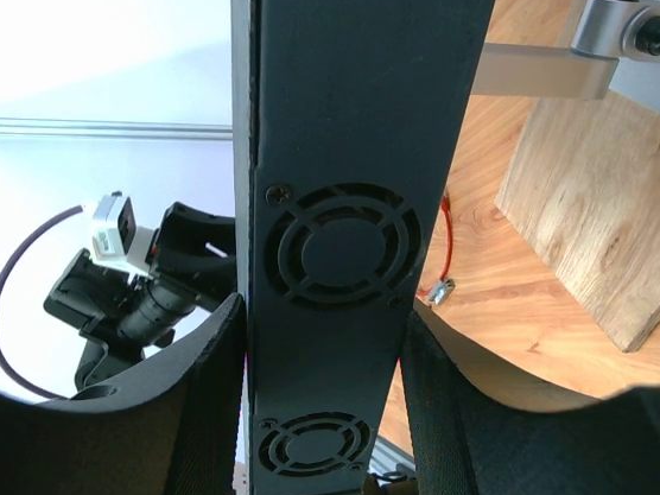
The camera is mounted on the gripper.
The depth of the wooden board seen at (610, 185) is 14.7 inches.
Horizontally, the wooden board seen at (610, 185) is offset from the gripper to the right.
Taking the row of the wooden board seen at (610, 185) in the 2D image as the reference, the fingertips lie below it.
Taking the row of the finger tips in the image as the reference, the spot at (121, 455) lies below it.
